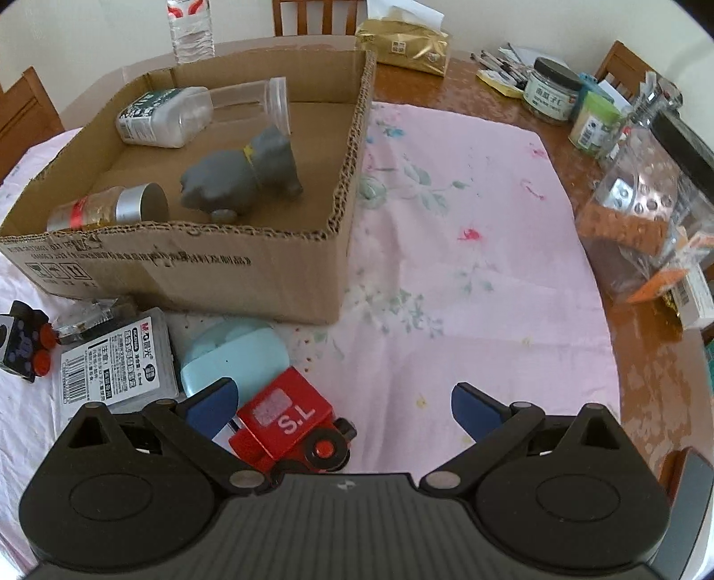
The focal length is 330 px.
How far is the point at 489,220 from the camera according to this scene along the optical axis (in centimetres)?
23.0

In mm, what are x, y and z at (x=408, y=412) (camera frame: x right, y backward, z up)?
(33, -165, -55)

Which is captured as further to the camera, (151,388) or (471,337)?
(471,337)

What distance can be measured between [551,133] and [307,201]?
33.4 cm

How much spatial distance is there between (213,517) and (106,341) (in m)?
0.164

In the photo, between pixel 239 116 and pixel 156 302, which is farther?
pixel 239 116

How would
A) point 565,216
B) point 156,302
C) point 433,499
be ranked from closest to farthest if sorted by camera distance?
point 433,499, point 156,302, point 565,216

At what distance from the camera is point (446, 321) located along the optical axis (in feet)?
0.625

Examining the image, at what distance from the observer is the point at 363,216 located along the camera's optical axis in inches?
8.90

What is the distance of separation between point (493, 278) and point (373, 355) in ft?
0.323

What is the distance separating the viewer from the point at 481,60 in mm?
410

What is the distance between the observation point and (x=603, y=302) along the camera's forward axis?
0.201 meters

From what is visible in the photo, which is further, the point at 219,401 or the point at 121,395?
the point at 121,395

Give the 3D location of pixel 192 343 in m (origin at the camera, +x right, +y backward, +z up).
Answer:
(-0.082, -0.163, -0.020)

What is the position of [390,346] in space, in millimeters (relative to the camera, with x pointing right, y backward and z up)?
(25, -182, -22)

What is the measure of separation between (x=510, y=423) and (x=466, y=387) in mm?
42

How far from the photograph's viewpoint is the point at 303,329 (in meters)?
0.186

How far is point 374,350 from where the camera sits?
7.14 inches

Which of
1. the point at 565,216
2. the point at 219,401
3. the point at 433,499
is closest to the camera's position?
the point at 433,499

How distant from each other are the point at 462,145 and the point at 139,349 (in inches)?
12.23

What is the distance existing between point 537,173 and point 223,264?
294 mm

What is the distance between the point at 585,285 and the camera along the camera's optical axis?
20.6cm

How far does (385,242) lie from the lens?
21.6 centimetres
